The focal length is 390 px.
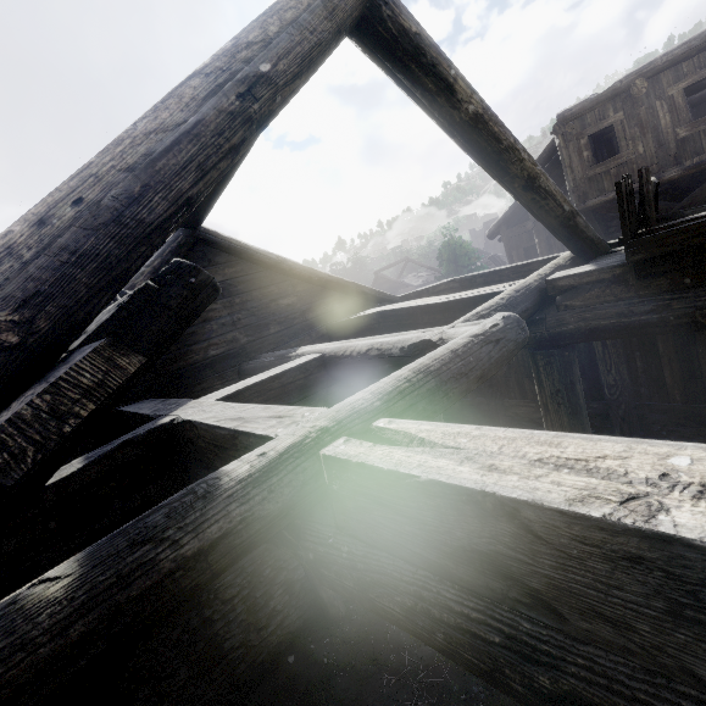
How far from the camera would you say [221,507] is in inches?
66.1

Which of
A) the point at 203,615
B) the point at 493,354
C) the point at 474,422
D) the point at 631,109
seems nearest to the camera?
the point at 493,354

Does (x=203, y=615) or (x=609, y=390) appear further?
(x=609, y=390)

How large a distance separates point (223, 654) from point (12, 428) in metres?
7.47

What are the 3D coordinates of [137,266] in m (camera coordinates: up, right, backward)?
(0.38, -0.95, -1.70)

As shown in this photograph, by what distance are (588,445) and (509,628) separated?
0.64m

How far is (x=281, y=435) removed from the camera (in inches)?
81.7

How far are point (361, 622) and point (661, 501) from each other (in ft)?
26.0

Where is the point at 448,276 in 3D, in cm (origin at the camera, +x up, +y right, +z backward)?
(549, 677, -2772)

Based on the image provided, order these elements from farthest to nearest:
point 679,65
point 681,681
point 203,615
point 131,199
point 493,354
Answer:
point 679,65 > point 203,615 > point 493,354 > point 131,199 > point 681,681

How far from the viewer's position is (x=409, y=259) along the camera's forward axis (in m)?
43.4

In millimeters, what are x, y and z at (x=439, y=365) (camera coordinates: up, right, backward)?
(-83, 605, -2736)

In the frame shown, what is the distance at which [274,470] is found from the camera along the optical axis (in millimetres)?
1863

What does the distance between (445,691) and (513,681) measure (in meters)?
6.16

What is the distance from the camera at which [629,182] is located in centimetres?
413

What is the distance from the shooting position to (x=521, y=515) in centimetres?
115

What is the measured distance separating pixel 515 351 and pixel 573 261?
3.35 metres

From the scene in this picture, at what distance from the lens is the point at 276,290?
7625 mm

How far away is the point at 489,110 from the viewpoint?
153 inches

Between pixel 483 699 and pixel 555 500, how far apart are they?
6618 millimetres

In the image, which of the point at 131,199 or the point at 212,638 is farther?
the point at 212,638

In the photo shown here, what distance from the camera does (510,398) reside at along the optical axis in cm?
864

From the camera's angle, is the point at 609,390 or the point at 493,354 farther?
the point at 609,390
